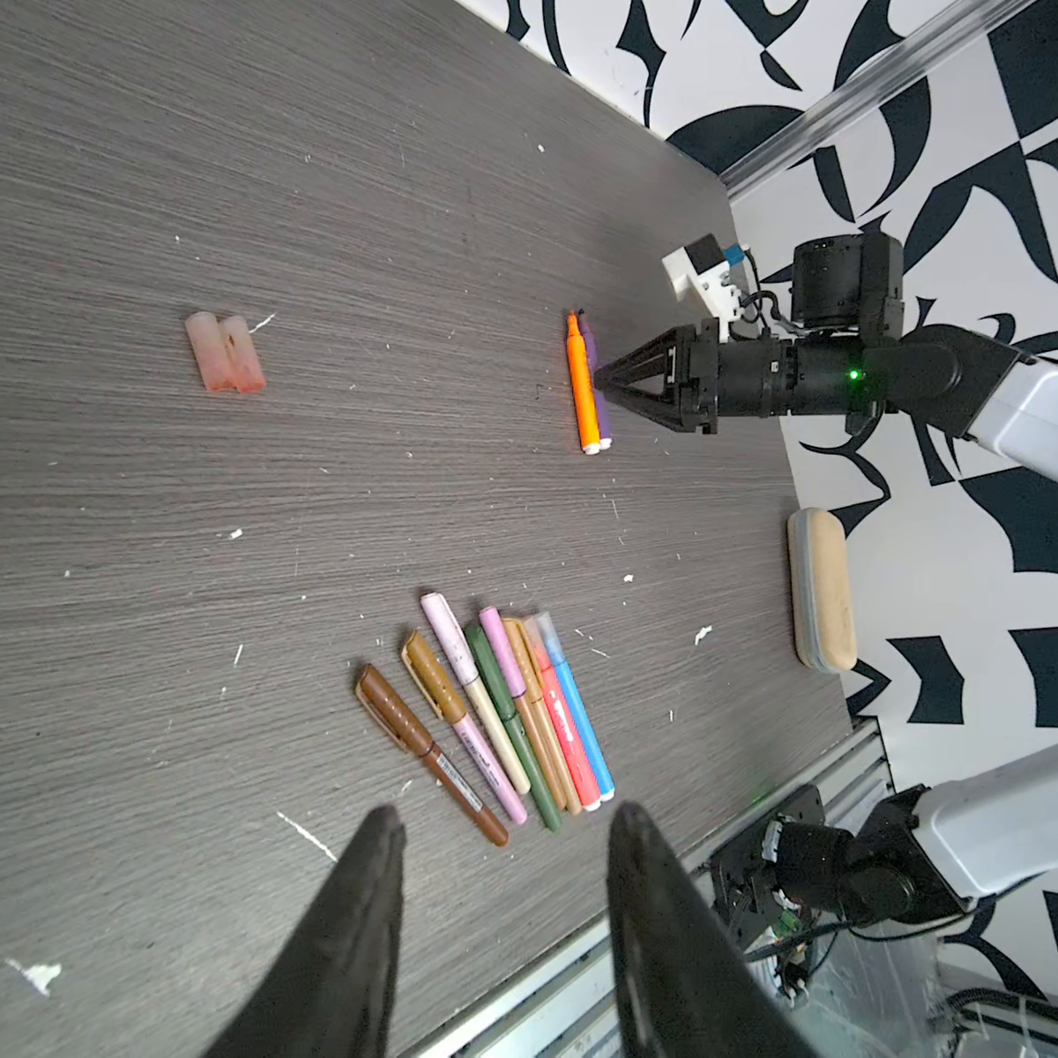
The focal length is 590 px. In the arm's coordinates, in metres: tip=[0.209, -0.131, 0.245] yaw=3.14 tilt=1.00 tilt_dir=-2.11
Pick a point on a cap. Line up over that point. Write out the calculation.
Cap: at (419, 659)
Going straight down, the gripper lands at: (170, 775)
Gap right in the picture: about 0.121 m
Gap up in the picture: about 0.055 m
Picture right, in the arm's axes = (cos(yaw), sin(yaw)) = (cos(3.14), sin(3.14)) = (-1.000, 0.002)
Picture up, in the arm's axes = (-sin(yaw), cos(yaw)) = (-0.002, -1.000)
Move = gap right * picture right + gap up * picture up = 0.121 * (-1.000, 0.002) + 0.055 * (-0.002, -1.000) = (-0.121, -0.055) m
Target = tip + move = (0.209, -0.131) + (-0.121, -0.055) = (0.088, -0.186) m
Distance to move = sqrt((-0.121)^2 + (-0.055)^2) = 0.133 m
Lined up before the move (within 0.02 m)? 0.133 >= 0.02, so no
